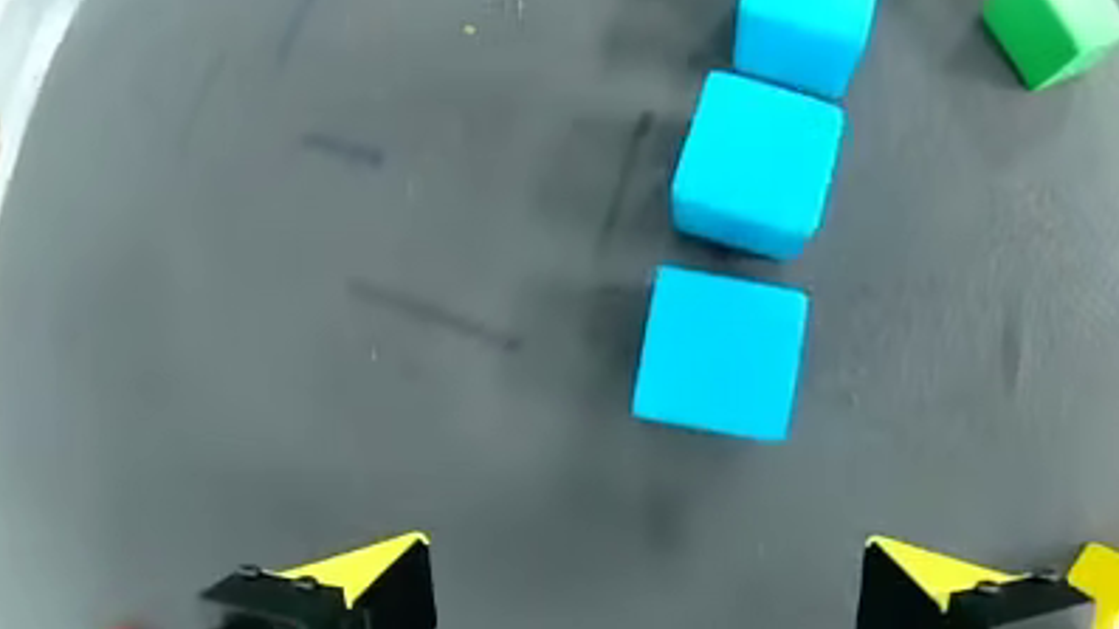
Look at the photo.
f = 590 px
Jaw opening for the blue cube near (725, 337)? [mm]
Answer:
31 mm.
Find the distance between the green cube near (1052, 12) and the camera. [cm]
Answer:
11.3 cm.
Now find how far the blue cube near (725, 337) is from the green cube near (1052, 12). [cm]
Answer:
12.6 cm.
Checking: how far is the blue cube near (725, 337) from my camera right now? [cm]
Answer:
11.4 cm.
